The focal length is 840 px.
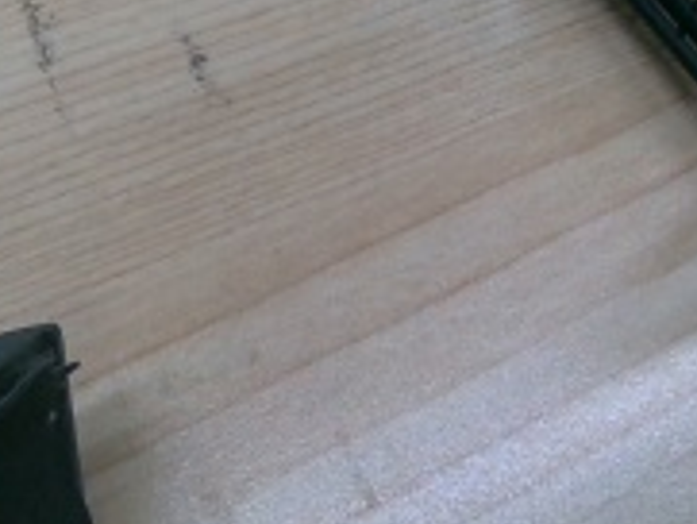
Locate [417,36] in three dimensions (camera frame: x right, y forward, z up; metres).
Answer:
(0.011, 0.136, 0.036)

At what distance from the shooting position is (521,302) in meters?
0.111

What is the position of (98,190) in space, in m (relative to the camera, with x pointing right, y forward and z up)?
(-0.036, 0.124, 0.010)

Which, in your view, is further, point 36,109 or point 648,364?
point 36,109

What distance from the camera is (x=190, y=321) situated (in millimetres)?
112

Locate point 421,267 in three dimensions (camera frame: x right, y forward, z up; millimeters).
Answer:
(10, 115, -1)

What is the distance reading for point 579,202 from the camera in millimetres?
118

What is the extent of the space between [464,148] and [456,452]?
0.152 ft

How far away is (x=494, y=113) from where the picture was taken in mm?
127

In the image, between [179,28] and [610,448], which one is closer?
[610,448]

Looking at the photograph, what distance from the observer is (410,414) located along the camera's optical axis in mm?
104

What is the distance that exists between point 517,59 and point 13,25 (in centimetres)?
8.2

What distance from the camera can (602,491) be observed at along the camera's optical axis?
0.320ft

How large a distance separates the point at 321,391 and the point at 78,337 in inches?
1.32

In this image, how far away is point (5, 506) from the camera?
7.4 cm

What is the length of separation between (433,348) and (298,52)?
0.055 meters

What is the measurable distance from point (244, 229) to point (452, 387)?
0.037 m

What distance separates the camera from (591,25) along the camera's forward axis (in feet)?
0.443

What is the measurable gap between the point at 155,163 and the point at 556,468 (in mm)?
72

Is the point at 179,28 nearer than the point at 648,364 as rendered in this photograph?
No

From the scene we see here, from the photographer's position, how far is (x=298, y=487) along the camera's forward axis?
100mm
